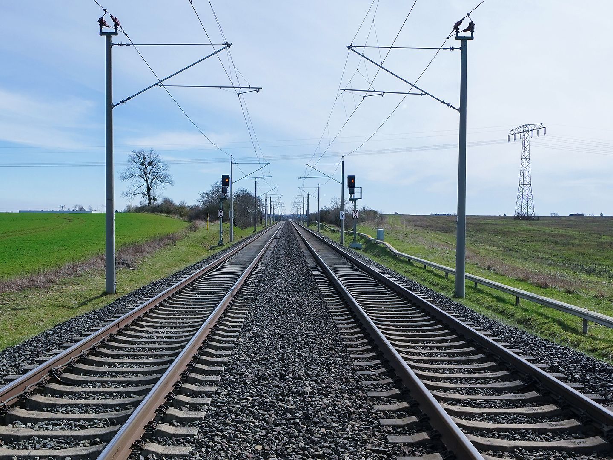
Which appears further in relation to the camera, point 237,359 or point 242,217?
point 242,217

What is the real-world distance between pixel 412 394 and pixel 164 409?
8.83 feet

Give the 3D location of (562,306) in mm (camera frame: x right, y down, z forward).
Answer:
(5279, 1577, 9975)

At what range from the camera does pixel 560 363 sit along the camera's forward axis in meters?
7.03

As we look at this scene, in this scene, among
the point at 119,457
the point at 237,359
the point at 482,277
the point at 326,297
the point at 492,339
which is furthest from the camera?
the point at 482,277

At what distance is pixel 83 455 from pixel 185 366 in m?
2.28

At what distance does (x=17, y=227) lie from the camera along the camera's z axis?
4908 cm

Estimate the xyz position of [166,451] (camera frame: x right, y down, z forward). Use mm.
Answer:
(-1206, 1903, 3940)

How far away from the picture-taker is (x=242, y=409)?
4.94 meters

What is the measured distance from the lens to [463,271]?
44.1 ft

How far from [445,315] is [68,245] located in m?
28.3

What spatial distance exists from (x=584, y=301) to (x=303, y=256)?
14181mm

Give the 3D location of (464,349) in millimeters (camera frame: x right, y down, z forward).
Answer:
(2483, 1891, 7522)

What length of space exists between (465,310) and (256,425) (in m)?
7.63

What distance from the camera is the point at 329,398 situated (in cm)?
534

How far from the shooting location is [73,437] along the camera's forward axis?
411 cm

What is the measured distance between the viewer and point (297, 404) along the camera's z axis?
5.10 meters

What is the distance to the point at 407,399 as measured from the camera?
530 centimetres

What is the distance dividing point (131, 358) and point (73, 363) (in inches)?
33.3

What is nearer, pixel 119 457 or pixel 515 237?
pixel 119 457

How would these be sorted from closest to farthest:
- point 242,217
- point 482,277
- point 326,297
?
point 326,297 < point 482,277 < point 242,217

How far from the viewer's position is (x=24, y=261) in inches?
833

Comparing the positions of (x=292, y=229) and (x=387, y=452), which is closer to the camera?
(x=387, y=452)
